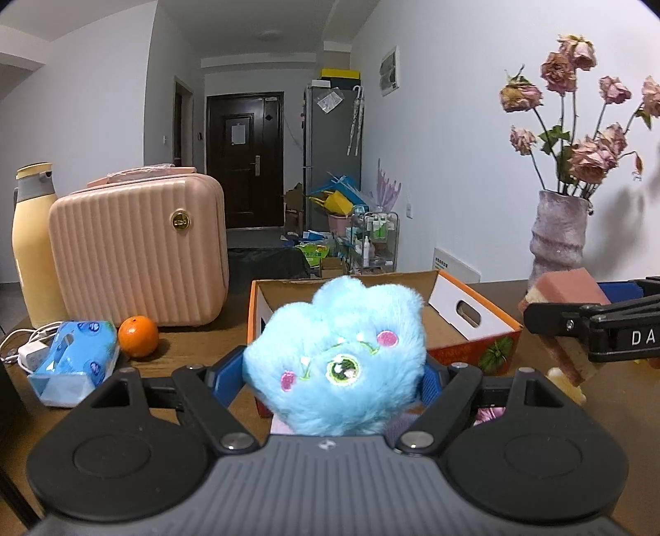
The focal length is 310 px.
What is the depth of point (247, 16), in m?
2.367
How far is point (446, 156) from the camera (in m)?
1.389
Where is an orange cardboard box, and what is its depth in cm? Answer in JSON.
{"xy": [466, 328], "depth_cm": 44.3}
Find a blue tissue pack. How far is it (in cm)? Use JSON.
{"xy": [83, 354], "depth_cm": 27.6}
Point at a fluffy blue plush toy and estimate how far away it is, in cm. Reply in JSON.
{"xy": [338, 363], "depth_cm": 11.5}
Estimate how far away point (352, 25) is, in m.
2.456
